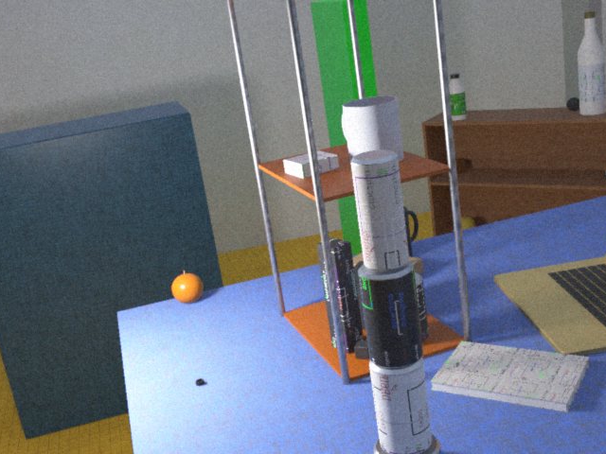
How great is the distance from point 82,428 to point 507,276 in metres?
1.779

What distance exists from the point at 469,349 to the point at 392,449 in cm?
33.1

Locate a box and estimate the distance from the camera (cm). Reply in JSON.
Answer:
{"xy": [344, 293], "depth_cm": 128.0}

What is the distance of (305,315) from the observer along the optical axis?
1483mm

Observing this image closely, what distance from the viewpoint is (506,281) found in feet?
4.868

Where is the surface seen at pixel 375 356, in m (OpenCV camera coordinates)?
(0.087, 0.155, 0.936)

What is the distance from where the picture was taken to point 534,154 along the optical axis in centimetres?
264.9

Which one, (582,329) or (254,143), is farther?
(254,143)

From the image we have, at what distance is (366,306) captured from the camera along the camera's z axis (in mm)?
920

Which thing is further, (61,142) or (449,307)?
(61,142)

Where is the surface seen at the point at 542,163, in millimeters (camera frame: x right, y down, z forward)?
(806, -216, 2644)

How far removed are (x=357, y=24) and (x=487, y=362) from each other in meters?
1.841

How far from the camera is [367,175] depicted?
2.839 feet

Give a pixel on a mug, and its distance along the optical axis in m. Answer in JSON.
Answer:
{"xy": [372, 125], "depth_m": 1.248}

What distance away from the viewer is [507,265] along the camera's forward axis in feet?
5.207

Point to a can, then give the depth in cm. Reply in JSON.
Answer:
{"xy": [391, 316], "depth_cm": 90.6}

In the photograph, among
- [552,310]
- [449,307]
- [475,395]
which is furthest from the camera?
[449,307]

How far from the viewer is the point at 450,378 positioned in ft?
3.841

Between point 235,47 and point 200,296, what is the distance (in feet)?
1.802

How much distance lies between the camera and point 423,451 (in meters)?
0.968
